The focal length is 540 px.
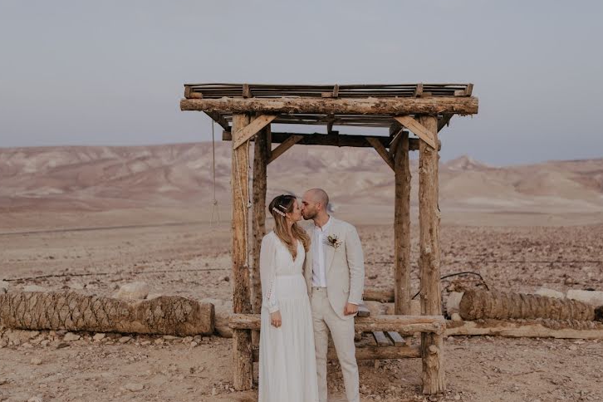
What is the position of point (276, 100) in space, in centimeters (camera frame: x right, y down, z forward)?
(-28, -113, 612)

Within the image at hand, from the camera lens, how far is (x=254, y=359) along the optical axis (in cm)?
652

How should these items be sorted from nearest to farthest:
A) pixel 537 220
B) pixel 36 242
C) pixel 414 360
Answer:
pixel 414 360 < pixel 36 242 < pixel 537 220

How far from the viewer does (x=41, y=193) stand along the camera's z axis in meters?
63.4

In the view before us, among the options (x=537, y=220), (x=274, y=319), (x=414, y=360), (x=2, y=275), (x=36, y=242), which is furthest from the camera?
(x=537, y=220)

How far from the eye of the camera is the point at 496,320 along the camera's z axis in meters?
8.33

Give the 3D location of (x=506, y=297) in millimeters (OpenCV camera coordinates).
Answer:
(3219, 1521, 8402)

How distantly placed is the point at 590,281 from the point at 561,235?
34.0 ft

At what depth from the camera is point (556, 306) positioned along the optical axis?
27.5ft

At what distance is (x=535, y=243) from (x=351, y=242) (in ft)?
52.0

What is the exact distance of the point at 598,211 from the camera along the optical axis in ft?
150

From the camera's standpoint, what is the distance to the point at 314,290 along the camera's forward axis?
210 inches

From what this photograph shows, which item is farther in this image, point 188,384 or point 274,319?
point 188,384

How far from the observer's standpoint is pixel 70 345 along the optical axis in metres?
7.88

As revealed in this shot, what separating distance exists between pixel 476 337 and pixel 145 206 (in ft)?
155

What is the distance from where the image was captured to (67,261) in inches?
720

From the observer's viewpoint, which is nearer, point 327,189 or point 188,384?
point 188,384

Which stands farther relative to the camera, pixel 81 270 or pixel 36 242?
pixel 36 242

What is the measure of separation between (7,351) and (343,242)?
533cm

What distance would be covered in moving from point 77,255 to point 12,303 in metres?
12.5

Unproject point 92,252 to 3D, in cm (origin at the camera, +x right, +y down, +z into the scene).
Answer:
(-800, 196, 2117)

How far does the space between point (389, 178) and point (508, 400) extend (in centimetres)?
6509

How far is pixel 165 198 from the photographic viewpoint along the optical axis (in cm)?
6274
